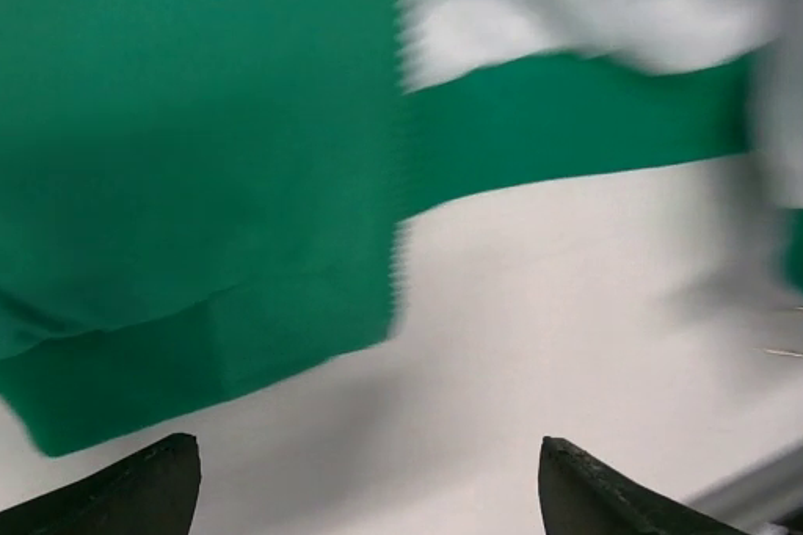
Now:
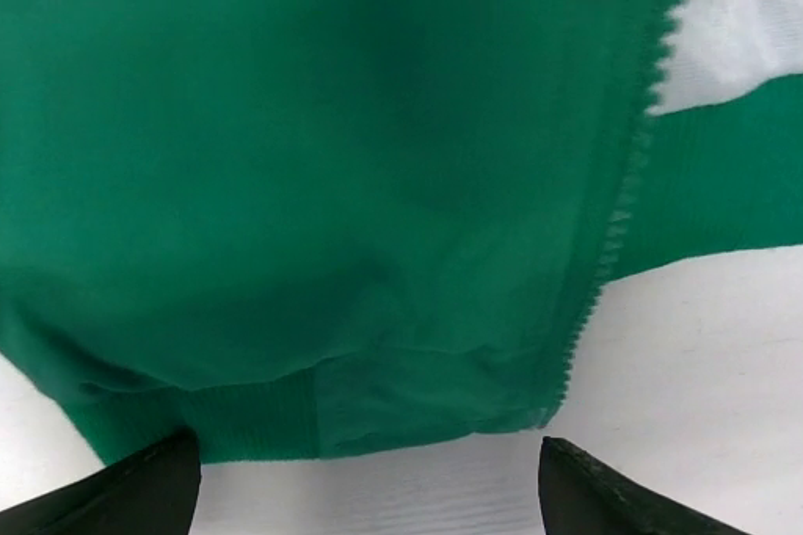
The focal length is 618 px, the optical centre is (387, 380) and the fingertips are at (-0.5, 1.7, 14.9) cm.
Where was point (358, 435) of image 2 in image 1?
[253, 369]
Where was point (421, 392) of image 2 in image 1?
[294, 317]
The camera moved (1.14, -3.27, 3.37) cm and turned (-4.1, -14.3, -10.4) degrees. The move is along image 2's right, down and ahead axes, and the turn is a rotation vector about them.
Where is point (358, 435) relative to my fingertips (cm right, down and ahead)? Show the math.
Match in image 1: (253, 369)
Lens distortion: small
Corrected for the turn = (253, 369) rotated by (4.1, 14.3, 10.4) degrees = (416, 316)
Parallax in y = 316 - 435 = -119 px
Pixels from centre = 316 - 380 = -64 px
Depth = (focal length · move down - pixels from centre · move ahead) / parallax = (618 · (-3.27) - (-64) · 3.37) / (-119) = (-2020.86 - (-215.68)) / (-119) = -1805.18 / (-119) = 15.2 cm
Right of the camera = (x - centre x) · depth / focal length = (358 - 387) · 15.2 / 618 = -0.7 cm
Down from the camera = (y - centre y) · depth / focal length = (435 - 380) · 15.2 / 618 = 1.4 cm
From the fingertips = (right, down, depth) - fingertips = (-0.7, 1.4, 15.2) - (-0.5, 1.7, 14.9) = (-0.2, -0.3, 0.3) cm
Between the fingers? yes
